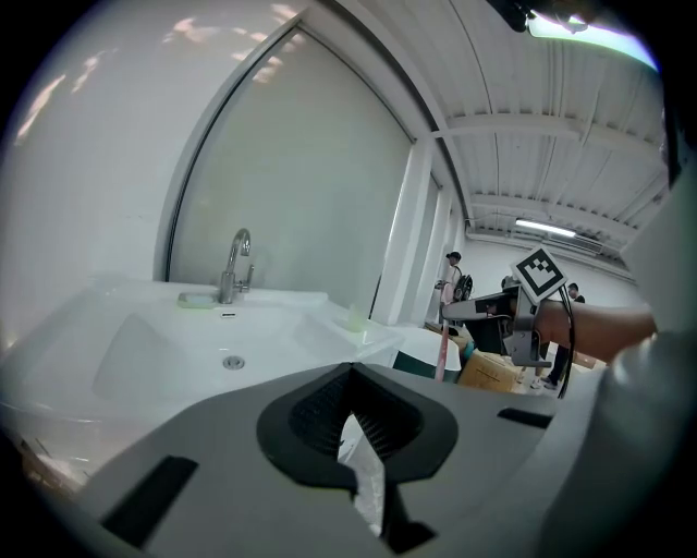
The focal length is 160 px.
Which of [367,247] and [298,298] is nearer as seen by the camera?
[298,298]

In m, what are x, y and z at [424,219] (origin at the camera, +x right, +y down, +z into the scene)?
(0.973, -0.772, 1.956)

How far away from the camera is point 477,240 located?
3.345 m

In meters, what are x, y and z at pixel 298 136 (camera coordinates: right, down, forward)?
(-0.268, -0.763, 0.697)

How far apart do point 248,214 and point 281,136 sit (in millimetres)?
439

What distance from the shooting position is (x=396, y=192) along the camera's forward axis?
1.420 metres

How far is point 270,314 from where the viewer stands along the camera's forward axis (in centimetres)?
56.7

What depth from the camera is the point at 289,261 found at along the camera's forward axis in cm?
84.1

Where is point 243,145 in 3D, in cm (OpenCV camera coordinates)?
(-47.2, -59.7, 53.7)

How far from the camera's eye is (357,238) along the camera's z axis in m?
1.170

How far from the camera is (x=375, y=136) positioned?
1.076 m

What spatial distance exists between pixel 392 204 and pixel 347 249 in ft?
2.240

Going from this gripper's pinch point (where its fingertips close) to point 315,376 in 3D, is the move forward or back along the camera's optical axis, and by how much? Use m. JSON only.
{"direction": "back", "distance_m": 0.023}

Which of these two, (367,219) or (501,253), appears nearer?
(367,219)

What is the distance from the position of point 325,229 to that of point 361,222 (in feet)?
1.076

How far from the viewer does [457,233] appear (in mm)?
2735

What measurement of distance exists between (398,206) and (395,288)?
0.787m

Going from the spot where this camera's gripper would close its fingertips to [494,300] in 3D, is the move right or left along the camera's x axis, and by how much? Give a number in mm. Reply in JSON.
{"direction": "right", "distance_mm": 212}

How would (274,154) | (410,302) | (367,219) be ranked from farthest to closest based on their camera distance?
(410,302) → (367,219) → (274,154)

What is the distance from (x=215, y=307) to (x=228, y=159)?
0.617 metres

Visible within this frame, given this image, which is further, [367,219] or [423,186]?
[423,186]

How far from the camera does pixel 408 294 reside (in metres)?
2.036

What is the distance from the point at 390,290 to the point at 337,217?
833mm

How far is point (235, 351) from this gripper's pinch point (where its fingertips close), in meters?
0.535

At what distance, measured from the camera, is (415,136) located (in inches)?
55.70

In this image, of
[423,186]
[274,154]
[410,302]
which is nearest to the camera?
[274,154]

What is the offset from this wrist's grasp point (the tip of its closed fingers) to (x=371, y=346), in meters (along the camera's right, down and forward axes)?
(0.062, 0.152, 0.368)
